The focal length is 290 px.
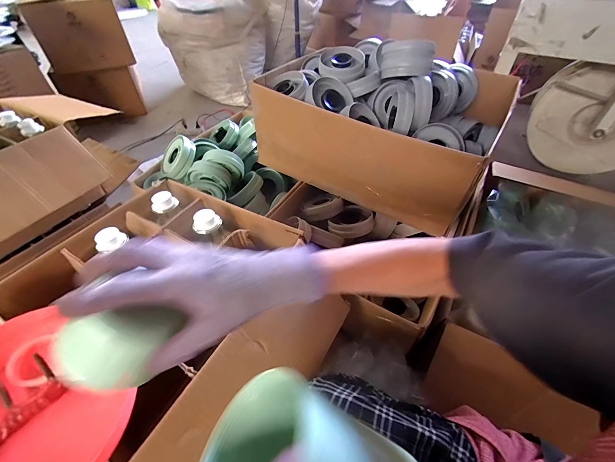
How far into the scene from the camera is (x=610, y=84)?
1.547 meters

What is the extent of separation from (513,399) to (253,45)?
2567 mm

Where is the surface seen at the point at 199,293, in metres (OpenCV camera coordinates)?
(-0.084, 0.049, 0.228)

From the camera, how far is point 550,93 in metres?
1.543

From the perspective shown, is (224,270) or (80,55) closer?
(224,270)

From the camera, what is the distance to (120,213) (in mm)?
583

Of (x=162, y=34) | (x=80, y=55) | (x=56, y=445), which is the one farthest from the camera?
(x=162, y=34)

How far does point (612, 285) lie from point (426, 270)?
0.137m

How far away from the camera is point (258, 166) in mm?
1004

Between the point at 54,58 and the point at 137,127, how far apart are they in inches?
19.93

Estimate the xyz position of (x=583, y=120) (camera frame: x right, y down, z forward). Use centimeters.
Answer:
(149.8, -59.7, 158.6)

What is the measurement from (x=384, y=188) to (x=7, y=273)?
3.446ft

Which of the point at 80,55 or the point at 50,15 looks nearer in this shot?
the point at 50,15

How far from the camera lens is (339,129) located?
666 mm

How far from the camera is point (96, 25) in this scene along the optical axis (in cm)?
159.7

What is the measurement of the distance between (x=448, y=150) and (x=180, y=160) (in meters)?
0.726

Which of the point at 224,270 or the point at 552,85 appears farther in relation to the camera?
the point at 552,85

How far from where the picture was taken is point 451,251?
304 mm

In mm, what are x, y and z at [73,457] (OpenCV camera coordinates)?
(-235, 227, 294)

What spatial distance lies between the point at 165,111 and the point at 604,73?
8.737ft

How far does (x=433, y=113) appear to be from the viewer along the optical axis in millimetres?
885

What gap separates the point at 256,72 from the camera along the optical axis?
2.300m

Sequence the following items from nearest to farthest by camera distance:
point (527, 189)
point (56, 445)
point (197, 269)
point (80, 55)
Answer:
point (197, 269), point (56, 445), point (527, 189), point (80, 55)
